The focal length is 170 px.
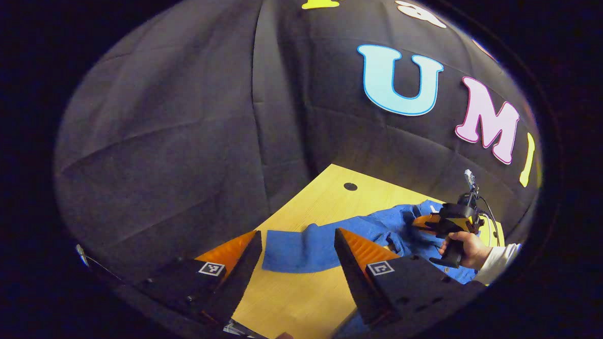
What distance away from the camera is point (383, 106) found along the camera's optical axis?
51.8 cm

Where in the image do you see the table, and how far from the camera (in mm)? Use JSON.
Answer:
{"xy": [297, 297], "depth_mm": 216}

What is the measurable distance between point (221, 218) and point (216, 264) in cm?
81.9

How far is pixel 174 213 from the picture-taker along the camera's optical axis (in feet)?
1.803

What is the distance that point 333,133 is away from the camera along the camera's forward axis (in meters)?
0.712

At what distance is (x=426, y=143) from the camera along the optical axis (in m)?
0.490

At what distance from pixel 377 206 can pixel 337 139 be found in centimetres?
37.7

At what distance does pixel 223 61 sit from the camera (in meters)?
0.472

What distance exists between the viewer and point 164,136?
1.480ft

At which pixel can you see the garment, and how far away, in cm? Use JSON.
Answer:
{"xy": [307, 247], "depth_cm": 34.2}

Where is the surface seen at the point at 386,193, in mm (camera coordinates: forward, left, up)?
(591, -343, -108)

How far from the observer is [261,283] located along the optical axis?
242mm

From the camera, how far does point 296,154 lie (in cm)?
89.2

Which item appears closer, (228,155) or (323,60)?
(323,60)

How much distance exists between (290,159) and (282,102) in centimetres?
34.9

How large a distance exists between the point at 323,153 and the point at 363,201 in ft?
1.194

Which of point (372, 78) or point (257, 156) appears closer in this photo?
point (372, 78)

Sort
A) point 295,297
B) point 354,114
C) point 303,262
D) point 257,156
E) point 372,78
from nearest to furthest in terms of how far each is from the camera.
point 295,297, point 303,262, point 372,78, point 354,114, point 257,156

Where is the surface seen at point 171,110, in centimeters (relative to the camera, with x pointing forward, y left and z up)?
(43.4, 49.4, 26.2)
